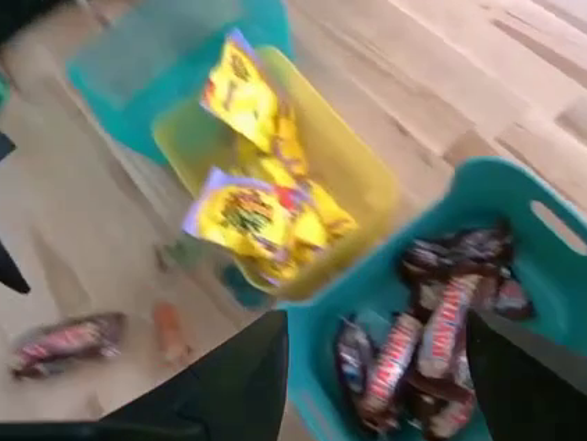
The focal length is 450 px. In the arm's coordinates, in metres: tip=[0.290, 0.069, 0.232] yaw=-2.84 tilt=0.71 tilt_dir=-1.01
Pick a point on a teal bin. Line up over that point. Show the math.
Teal bin: at (577, 283)
Where the gripper would land: (421, 375)
Gap right in the image: about 0.109 m
Gap up in the image: about 0.061 m
Image right, in the arm's axes = (cos(yaw), sin(yaw)) = (cos(-2.84), sin(-2.84)) = (-0.955, -0.297)
Image up, in the arm's axes = (-sin(yaw), cos(yaw)) = (0.297, -0.955)
Move = gap right * image right + gap up * image up = 0.109 * (-0.955, -0.297) + 0.061 * (0.297, -0.955) = (-0.086, -0.091) m
Goal = tip + move = (0.290, 0.069) + (-0.086, -0.091) = (0.204, -0.022) m
Distance to move = sqrt((-0.086)^2 + (-0.091)^2) = 0.125 m
Lined up already (within 0.02 m)? 0.125 >= 0.02, so no
